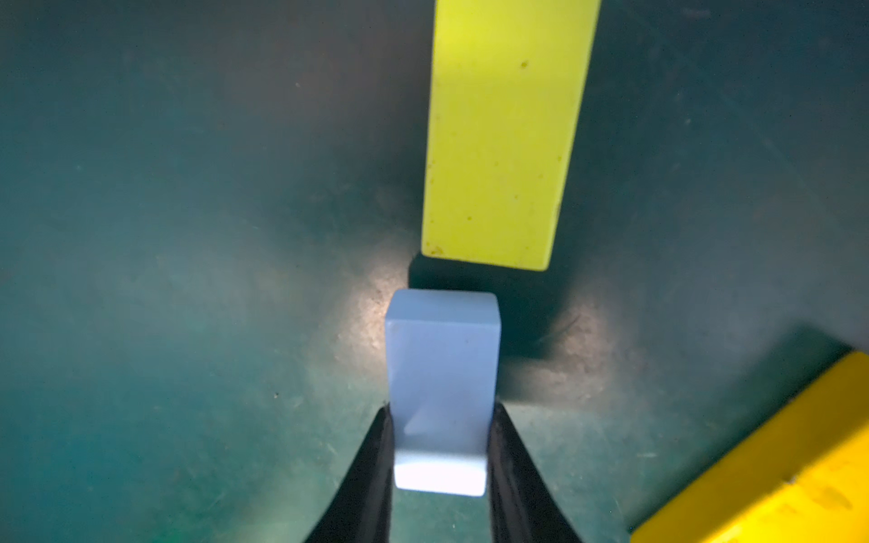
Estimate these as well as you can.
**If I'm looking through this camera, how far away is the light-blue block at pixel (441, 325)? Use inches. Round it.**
3 in.

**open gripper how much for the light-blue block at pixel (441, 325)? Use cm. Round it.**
3 cm.

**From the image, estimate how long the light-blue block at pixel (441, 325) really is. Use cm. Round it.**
6 cm.

